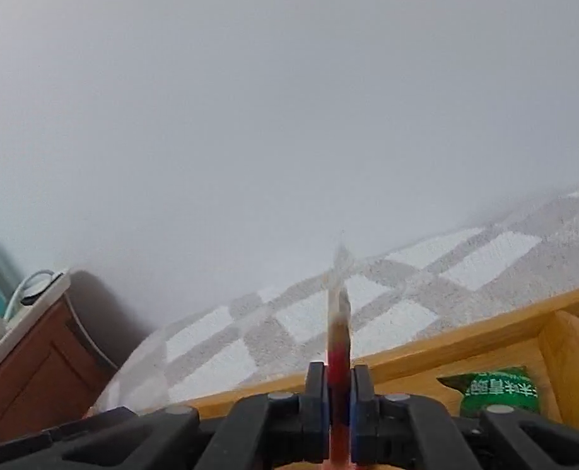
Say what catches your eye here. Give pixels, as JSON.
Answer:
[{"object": "thin red snack packet", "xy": [337, 363]}, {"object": "green packet", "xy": [500, 394]}]

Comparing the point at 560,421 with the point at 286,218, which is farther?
the point at 286,218

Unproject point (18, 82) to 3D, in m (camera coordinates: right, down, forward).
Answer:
(-0.361, -0.203, 0.525)

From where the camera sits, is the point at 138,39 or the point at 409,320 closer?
the point at 409,320

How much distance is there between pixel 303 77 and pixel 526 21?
0.228 meters

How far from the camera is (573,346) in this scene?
0.652ft

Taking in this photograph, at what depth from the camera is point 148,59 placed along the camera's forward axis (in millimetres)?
479

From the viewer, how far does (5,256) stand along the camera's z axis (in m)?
0.679

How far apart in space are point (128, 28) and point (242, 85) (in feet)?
0.493

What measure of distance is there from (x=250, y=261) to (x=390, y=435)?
48.5 centimetres

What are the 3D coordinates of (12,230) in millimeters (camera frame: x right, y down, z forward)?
(-435, -13, 648)

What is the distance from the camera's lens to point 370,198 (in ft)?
1.635

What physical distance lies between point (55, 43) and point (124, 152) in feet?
0.551

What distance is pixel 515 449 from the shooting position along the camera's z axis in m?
0.067

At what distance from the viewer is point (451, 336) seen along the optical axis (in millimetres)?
261

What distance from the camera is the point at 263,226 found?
0.544 metres

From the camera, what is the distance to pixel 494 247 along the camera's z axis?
1.265 feet

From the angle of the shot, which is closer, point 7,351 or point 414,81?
point 414,81
